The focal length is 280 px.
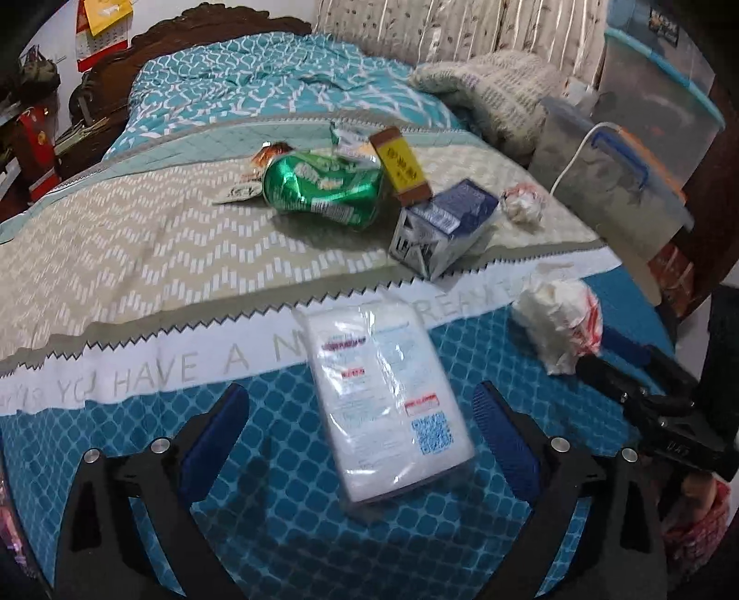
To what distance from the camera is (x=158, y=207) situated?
0.772ft

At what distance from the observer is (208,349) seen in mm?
157

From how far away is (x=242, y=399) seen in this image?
0.10 metres

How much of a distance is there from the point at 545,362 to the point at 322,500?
18.1 centimetres

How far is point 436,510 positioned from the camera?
120 mm

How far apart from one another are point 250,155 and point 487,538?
473 millimetres

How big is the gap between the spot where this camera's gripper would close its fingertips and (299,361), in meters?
0.05

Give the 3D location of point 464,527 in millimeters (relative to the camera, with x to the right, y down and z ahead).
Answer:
(56, 120, 114)

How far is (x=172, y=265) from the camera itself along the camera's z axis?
0.19m

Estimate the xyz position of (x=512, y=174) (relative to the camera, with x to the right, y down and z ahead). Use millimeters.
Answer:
(275, -248, 423)

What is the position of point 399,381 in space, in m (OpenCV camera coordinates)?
(0.017, 0.033, 0.126)

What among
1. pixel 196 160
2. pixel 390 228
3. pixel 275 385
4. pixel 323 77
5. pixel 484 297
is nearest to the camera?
pixel 275 385

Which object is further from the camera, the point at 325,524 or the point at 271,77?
the point at 271,77

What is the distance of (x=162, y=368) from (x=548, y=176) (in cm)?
79.9

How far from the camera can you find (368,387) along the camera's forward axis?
12.2 centimetres

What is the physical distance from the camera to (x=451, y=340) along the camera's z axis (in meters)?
0.19

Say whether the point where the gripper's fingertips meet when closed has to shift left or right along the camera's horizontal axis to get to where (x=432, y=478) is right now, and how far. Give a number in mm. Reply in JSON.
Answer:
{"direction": "right", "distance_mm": 32}

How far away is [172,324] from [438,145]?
492mm

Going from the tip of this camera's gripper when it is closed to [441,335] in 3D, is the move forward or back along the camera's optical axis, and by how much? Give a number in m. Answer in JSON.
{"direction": "forward", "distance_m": 0.057}

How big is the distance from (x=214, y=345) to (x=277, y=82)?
1.03 meters

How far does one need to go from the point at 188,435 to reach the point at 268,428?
72 mm

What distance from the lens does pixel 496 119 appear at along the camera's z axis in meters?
0.53

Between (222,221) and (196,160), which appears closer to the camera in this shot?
(222,221)

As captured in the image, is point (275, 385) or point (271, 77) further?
point (271, 77)

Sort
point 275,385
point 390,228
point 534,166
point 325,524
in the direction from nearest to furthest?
1. point 325,524
2. point 275,385
3. point 390,228
4. point 534,166

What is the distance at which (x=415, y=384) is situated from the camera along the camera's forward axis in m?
0.13

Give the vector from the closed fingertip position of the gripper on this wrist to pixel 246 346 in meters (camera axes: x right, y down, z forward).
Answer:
(-0.071, -0.012, 0.032)
